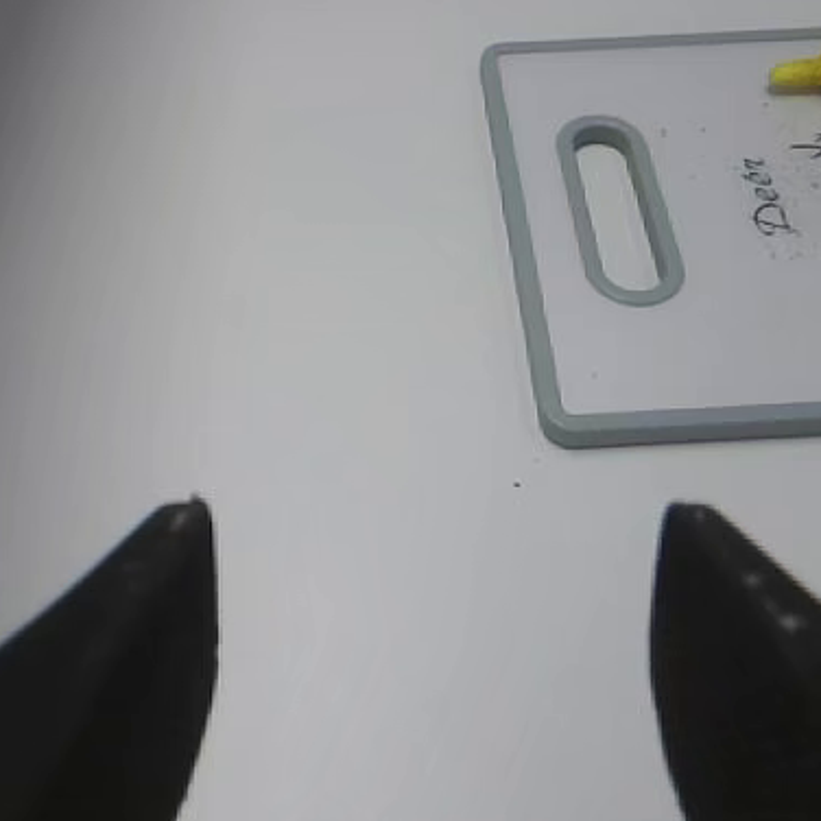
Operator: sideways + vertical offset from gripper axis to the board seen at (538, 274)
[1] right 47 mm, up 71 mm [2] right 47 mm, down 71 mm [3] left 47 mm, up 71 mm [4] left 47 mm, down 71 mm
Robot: 2
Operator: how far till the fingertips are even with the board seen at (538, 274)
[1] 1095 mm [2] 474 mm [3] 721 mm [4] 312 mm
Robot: 4
